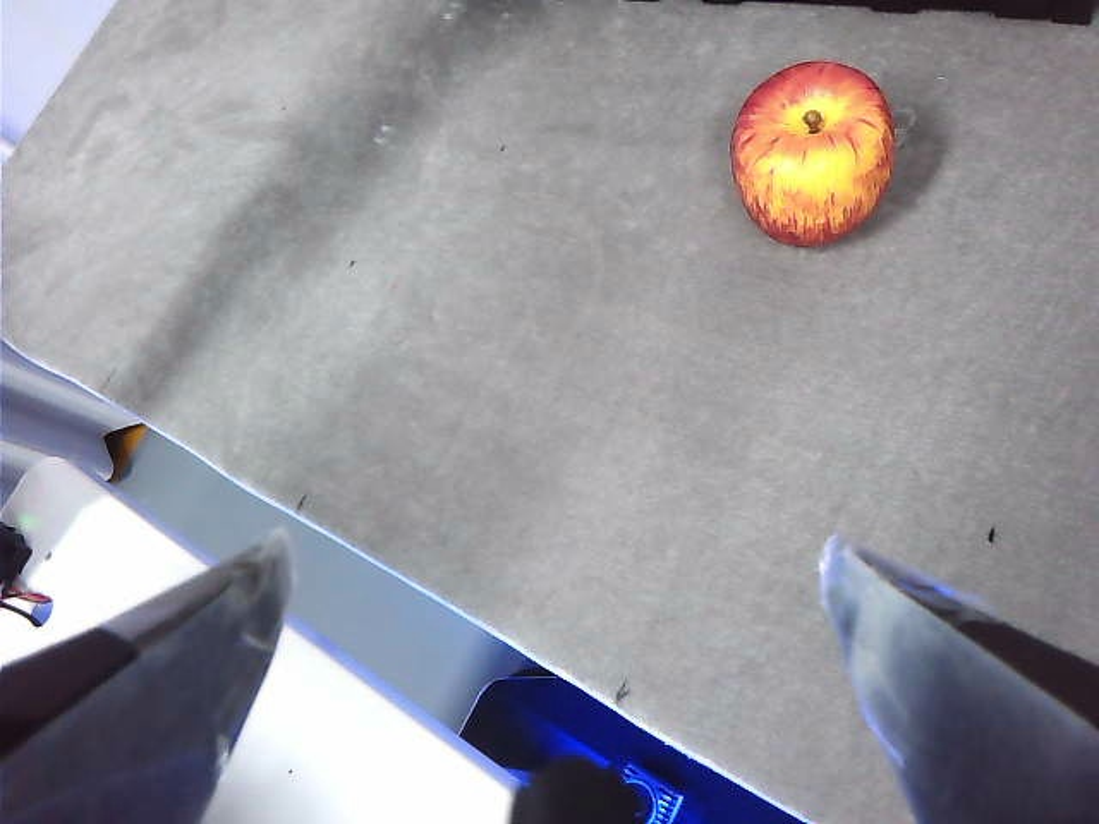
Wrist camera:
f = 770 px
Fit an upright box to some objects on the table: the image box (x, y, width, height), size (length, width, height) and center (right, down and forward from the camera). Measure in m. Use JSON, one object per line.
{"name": "red yellow apple", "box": [730, 62, 165, 183], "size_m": [0.065, 0.061, 0.066], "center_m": [0.121, -0.109, 0.353]}

